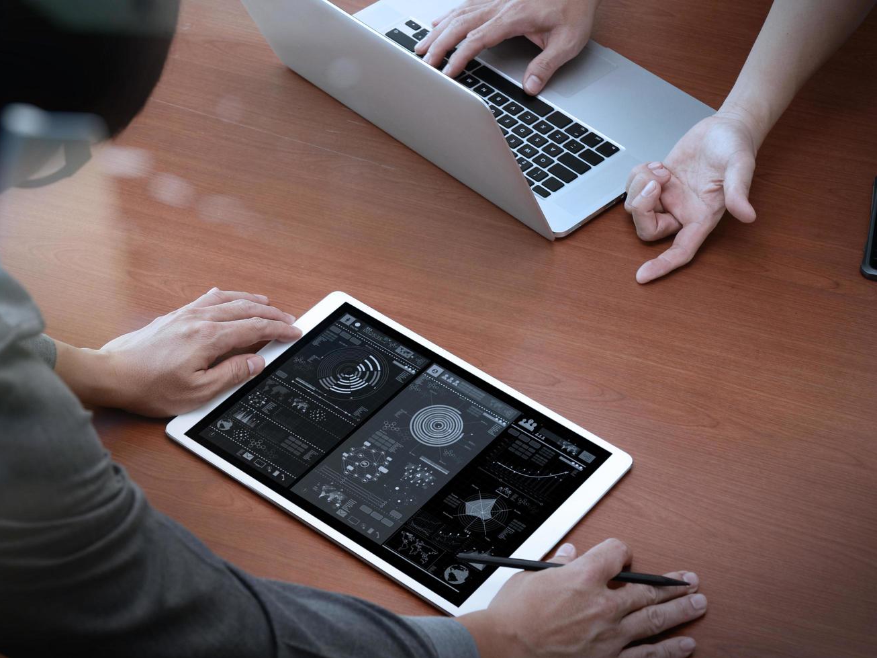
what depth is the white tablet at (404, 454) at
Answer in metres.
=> 1.125 m.
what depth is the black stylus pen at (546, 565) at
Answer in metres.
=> 1.060 m.
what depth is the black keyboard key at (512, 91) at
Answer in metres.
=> 1.393 m.
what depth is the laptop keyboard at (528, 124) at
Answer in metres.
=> 1.357 m.
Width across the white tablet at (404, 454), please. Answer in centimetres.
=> 17.9 cm.
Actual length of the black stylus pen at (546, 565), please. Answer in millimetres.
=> 172 mm.
